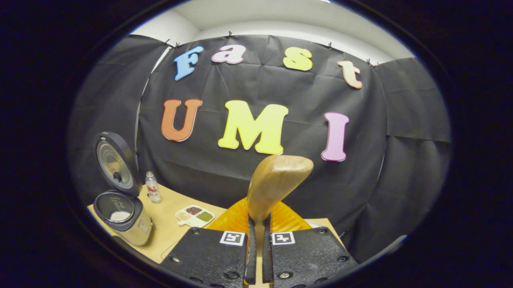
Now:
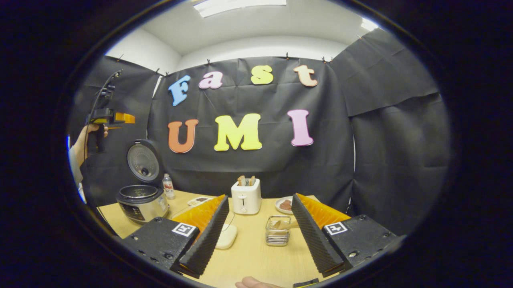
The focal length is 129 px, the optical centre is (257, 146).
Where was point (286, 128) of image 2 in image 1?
[318, 134]
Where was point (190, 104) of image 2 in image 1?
[196, 79]
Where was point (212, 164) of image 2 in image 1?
[213, 163]
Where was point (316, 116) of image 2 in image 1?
[355, 127]
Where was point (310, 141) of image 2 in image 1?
[342, 157]
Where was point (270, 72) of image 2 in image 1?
[309, 57]
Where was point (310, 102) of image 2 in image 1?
[352, 107]
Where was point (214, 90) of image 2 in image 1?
[231, 66]
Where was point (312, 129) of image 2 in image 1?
[347, 142]
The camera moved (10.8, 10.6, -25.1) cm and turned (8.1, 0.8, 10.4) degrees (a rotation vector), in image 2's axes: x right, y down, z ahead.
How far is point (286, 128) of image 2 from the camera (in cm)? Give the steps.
In image 1: (318, 134)
Lens distortion: too large to triangulate
Depth ≈ 92.5 cm
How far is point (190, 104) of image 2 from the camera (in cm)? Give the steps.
In image 1: (196, 79)
Lens distortion: too large to triangulate
Depth ≈ 99.4 cm
